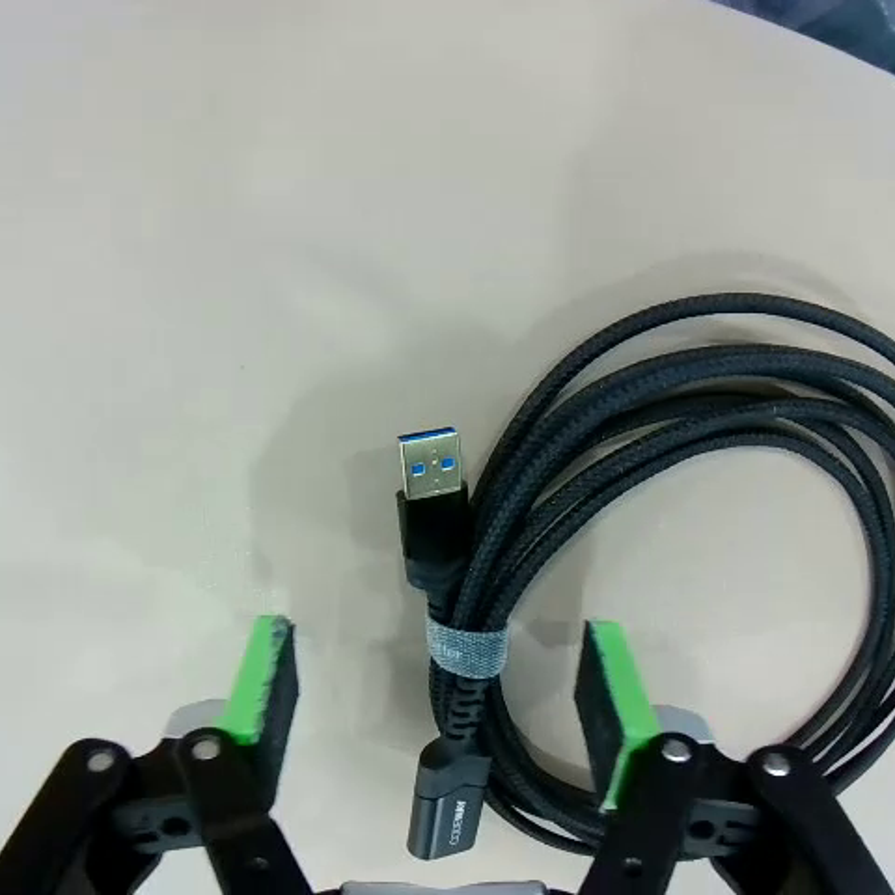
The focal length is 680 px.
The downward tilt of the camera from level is 74 degrees.
